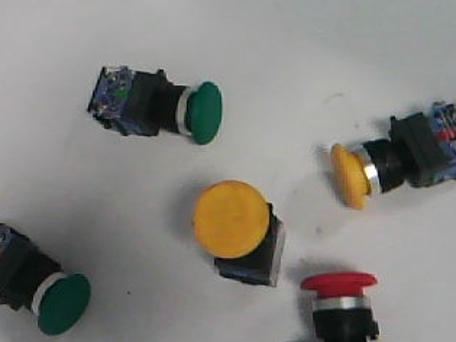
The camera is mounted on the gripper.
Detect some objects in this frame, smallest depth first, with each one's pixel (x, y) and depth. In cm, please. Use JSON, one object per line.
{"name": "green push button switch", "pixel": [61, 306], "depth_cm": 41.6}
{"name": "green push button switch", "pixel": [204, 113], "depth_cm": 42.7}

